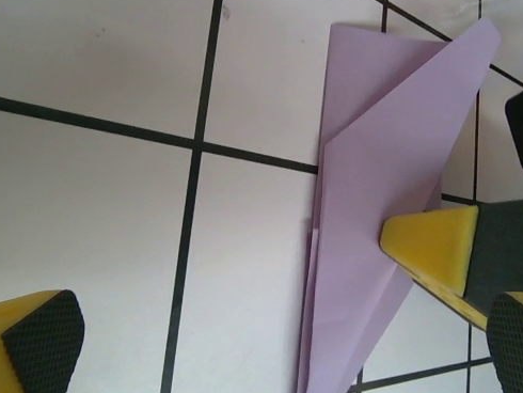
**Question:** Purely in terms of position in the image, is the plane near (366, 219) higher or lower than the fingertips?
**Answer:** Higher.

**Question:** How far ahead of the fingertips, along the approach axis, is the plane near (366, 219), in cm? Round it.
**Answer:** 10 cm forward.

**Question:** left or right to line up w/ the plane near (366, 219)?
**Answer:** Right!

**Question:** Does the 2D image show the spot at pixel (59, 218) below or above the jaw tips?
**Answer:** Above.

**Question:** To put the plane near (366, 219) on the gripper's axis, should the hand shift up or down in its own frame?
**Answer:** Down.

